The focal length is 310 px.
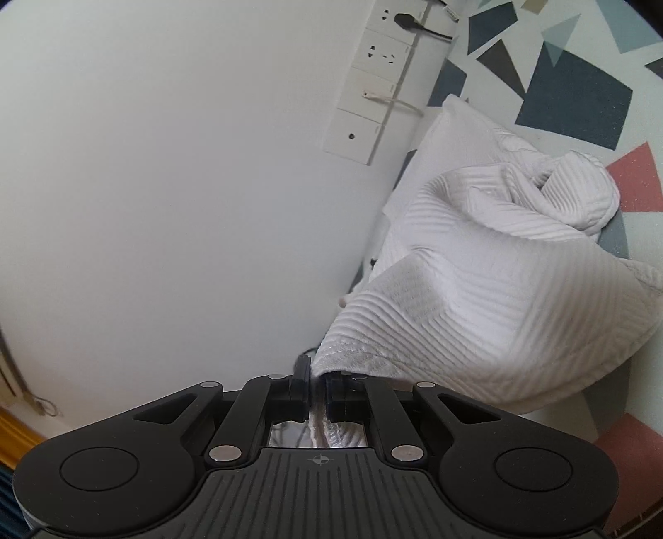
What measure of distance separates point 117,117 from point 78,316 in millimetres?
699

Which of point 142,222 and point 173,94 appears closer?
point 173,94

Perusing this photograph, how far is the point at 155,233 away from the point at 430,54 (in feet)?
2.440

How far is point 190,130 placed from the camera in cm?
55.3

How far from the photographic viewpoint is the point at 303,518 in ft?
0.133

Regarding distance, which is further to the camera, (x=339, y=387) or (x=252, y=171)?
(x=252, y=171)

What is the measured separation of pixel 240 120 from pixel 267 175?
0.133m

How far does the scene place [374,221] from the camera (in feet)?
2.232

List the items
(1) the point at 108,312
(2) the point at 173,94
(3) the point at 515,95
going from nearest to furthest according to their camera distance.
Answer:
1. (3) the point at 515,95
2. (2) the point at 173,94
3. (1) the point at 108,312

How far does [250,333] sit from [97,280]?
500mm

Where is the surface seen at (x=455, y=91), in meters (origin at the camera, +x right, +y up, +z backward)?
(0.227, 0.326, -0.407)

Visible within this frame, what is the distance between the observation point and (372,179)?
0.630m

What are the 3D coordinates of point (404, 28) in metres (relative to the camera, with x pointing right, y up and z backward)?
(0.169, 0.508, -0.437)

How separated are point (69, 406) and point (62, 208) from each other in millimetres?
1028

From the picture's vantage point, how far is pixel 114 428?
0.185 ft

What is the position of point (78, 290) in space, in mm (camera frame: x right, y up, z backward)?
(-770, -15, -775)

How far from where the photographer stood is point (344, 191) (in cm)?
64.6

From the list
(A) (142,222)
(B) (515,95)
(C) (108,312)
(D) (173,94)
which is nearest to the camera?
(B) (515,95)

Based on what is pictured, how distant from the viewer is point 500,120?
0.962 ft

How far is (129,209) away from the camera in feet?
2.105

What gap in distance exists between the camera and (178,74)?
18.82 inches

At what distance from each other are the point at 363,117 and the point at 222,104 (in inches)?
11.29

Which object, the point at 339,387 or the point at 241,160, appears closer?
the point at 339,387
